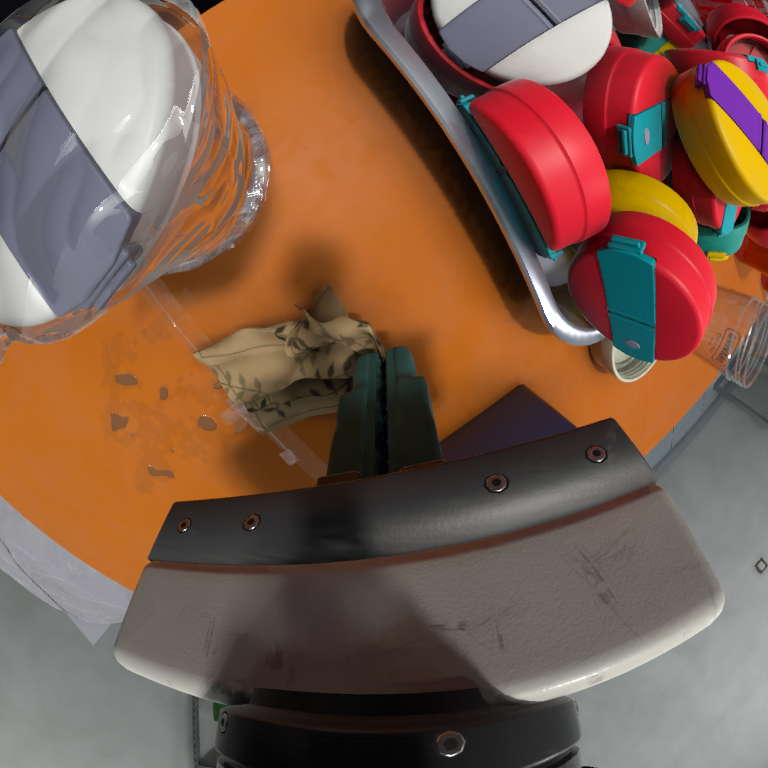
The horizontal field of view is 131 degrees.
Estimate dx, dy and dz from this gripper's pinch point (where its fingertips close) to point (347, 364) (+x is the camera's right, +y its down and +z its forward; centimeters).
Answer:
(-2.0, -0.3, 1.4)

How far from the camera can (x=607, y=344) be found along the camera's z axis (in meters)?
0.21

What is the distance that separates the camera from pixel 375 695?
0.091 feet

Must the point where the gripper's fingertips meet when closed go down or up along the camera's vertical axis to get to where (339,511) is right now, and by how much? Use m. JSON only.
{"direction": "down", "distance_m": 0.031}

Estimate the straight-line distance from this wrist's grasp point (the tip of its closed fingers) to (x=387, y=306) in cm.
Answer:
5.5

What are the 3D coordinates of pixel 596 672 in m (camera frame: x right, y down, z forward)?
(0.027, 0.036, 0.025)

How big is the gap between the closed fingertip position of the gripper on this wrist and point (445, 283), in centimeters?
7.5

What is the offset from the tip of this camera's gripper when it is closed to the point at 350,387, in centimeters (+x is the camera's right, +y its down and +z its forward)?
(-1.9, 0.9, 2.8)

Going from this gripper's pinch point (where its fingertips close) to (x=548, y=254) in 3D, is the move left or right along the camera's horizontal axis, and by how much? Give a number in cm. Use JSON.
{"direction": "right", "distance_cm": 7.3}

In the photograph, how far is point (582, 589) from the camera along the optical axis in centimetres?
3.5

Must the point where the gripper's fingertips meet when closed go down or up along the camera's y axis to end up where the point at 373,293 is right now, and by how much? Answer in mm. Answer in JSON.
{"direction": "up", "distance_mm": 45}

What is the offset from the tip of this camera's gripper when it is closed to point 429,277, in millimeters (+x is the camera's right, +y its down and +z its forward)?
(25, -55, 36)

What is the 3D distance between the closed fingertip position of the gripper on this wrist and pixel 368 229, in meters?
0.08

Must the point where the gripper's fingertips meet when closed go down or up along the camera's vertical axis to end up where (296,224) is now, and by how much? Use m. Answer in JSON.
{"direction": "up", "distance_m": 0.077}

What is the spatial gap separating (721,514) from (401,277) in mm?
2711

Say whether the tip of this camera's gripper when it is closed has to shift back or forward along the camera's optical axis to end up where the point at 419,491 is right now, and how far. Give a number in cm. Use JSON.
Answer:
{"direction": "back", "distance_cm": 9.2}

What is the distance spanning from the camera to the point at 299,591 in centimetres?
4.7

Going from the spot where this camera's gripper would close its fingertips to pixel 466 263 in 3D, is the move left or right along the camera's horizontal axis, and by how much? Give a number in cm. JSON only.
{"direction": "right", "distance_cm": 4.8}

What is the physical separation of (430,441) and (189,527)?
6.6cm

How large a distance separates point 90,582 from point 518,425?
617 mm
